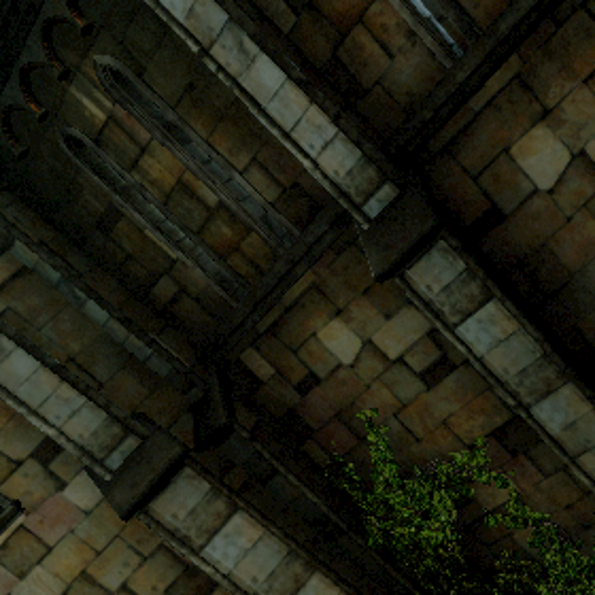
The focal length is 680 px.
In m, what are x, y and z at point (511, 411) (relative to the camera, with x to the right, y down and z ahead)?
(2.41, 1.28, 7.29)

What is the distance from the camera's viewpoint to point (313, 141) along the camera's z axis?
22.3 feet

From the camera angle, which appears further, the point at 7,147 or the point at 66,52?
the point at 7,147

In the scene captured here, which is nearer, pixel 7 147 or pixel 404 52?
pixel 404 52

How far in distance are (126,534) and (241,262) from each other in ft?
11.7

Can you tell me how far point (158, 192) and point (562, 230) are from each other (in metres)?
4.40

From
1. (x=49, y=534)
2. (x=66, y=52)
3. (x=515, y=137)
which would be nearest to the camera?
(x=515, y=137)

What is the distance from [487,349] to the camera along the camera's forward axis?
6.58 meters

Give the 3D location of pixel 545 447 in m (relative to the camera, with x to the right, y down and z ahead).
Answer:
(2.82, 1.70, 7.25)

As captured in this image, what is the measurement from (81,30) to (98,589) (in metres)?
6.09

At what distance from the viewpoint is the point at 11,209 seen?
8.84 metres

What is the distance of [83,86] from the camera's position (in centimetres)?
804

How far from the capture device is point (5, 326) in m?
8.32

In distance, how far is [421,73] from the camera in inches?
258

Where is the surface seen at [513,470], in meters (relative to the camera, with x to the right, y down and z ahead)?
(2.46, 1.97, 7.27)

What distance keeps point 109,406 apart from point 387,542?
3767mm

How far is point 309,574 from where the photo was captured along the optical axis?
789cm

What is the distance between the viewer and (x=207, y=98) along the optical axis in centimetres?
754

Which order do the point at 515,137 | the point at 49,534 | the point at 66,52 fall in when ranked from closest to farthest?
the point at 515,137 < the point at 66,52 < the point at 49,534

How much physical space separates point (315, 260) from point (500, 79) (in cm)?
265

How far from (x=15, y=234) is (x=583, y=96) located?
625cm

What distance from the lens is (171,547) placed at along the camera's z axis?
8.46 meters
